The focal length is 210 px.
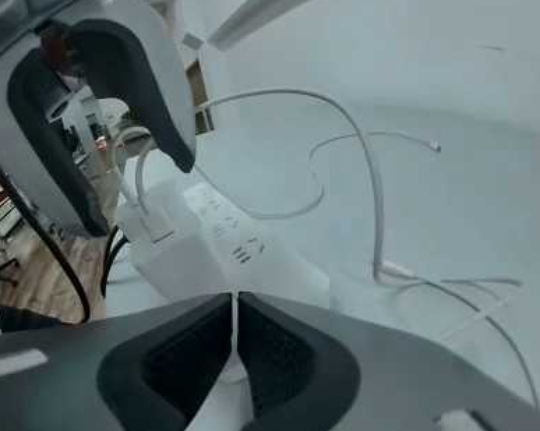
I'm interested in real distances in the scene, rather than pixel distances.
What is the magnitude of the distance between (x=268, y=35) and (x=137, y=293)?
177.5 centimetres

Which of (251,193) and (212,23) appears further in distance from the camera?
(212,23)

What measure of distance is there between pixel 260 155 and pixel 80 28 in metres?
0.423

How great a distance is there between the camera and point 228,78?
6.915 feet

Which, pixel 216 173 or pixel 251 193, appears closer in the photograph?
pixel 251 193

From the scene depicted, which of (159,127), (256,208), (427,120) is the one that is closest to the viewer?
(159,127)

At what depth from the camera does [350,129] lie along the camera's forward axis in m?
0.538

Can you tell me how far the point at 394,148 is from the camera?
0.388 metres

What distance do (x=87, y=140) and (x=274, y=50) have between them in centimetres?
457.5

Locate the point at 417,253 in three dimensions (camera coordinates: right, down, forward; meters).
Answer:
(0.141, 0.038, 0.184)

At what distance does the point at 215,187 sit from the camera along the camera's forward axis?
0.363 m

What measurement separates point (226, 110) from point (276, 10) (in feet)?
4.576

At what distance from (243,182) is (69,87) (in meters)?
0.293

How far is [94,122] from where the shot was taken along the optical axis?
3629 millimetres

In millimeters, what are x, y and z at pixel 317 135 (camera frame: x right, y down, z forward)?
(129, -207, 529)

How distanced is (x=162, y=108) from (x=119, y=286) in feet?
0.654

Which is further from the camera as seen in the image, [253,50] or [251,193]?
[253,50]

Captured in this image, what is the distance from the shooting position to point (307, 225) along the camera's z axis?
0.245 meters

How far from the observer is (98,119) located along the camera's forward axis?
11.965ft

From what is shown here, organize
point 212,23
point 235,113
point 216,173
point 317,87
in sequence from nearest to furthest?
1. point 216,173
2. point 317,87
3. point 212,23
4. point 235,113

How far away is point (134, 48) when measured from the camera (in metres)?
0.070

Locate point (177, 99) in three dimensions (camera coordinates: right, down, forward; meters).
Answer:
(-0.046, -0.059, 0.091)

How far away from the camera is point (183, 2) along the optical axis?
4.761ft
